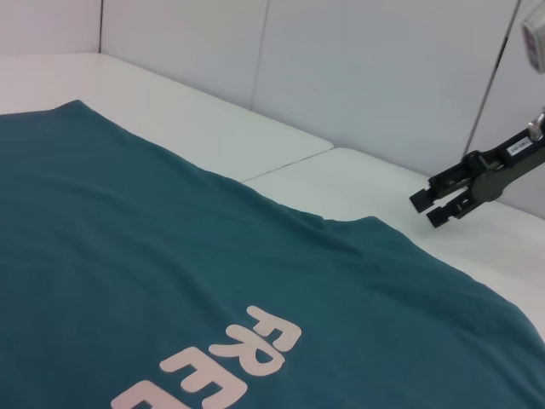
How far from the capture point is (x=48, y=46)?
1.01m

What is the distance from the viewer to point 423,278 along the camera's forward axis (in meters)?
0.49

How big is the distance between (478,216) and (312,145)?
0.28 meters

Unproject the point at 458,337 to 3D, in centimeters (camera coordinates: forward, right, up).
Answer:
(42.3, 15.5, -10.5)

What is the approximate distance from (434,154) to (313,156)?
0.611ft

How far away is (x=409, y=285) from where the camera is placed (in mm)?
480

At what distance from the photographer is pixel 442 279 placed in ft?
1.63

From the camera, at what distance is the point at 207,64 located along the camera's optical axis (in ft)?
3.25

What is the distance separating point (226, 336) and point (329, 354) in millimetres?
76

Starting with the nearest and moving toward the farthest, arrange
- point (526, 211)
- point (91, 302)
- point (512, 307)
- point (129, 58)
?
point (91, 302) < point (512, 307) < point (526, 211) < point (129, 58)

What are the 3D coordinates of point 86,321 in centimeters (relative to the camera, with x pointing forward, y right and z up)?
(35.9, -12.4, -7.8)

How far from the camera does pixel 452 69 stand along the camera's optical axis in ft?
2.48

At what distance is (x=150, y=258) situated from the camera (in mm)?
444

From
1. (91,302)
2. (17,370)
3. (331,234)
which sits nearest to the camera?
(17,370)

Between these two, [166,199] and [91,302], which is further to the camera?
[166,199]

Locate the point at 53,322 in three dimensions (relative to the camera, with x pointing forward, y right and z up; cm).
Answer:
(35.3, -14.4, -7.7)

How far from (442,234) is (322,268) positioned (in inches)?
8.40

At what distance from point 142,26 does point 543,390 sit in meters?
0.94

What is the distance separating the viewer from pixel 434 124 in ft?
2.59

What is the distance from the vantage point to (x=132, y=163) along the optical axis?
2.035 ft

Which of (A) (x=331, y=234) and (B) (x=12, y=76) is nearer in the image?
(A) (x=331, y=234)

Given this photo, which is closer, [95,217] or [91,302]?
[91,302]

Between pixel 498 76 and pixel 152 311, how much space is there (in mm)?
591
